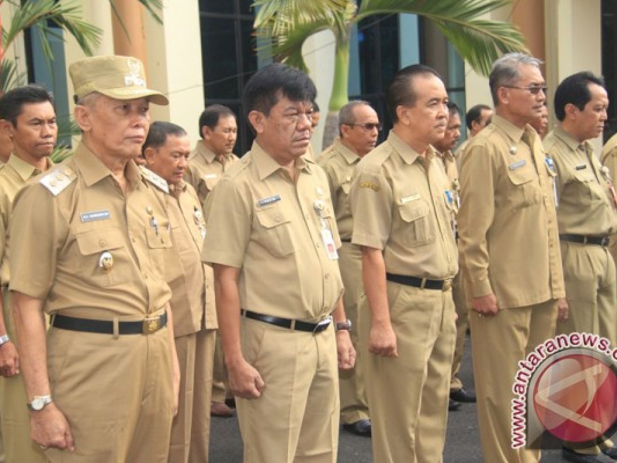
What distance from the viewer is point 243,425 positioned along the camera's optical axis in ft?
11.5

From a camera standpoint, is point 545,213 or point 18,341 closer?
point 18,341

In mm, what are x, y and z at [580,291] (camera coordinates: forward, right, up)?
(5107, 1520, -338)

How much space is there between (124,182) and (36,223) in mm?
387

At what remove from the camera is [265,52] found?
917 cm

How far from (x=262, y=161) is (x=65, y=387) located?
3.76ft

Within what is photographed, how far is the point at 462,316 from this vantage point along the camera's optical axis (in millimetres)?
6626

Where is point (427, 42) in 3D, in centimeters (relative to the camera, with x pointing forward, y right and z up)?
(1579, 206, 327)

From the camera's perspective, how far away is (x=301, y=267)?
343 cm

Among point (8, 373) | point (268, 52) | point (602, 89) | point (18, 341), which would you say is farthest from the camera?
point (268, 52)

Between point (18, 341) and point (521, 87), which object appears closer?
point (18, 341)

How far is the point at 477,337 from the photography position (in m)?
4.71

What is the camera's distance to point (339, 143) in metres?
6.46

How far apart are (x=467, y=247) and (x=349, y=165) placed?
1906 mm

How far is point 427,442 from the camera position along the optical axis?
4299 millimetres

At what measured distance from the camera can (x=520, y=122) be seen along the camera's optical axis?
4.72 metres

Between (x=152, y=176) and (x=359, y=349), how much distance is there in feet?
5.26

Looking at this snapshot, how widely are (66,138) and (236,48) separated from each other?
572 centimetres

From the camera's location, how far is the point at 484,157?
4.56 metres

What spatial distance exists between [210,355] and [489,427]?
1.50 meters

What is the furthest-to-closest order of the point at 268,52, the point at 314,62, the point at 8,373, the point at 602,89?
the point at 314,62
the point at 268,52
the point at 602,89
the point at 8,373

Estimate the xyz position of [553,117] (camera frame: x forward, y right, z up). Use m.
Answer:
(13.50, 3.62, 1.69)

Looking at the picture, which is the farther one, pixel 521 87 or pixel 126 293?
pixel 521 87
